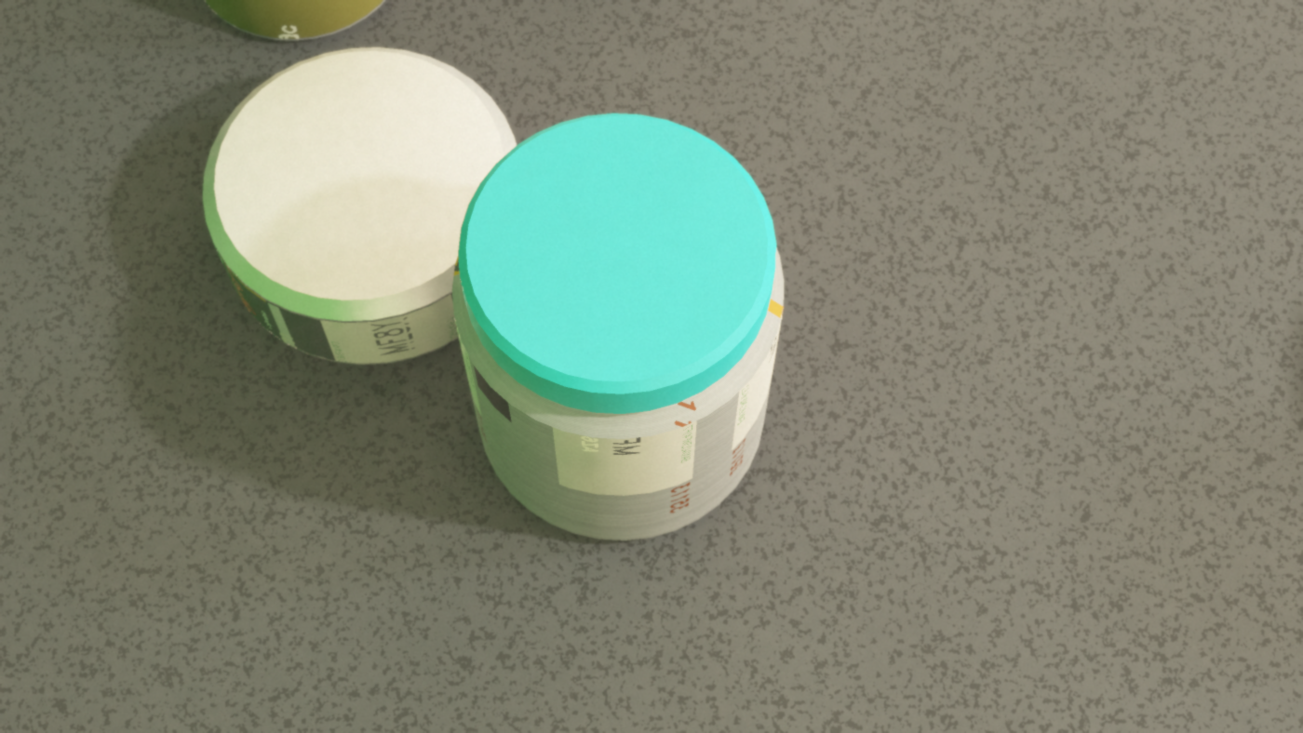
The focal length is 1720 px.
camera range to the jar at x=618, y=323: 37.4 cm.
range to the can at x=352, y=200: 45.5 cm.
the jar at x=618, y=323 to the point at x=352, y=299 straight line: 9.9 cm.
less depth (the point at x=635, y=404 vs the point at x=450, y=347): The point at x=635, y=404.
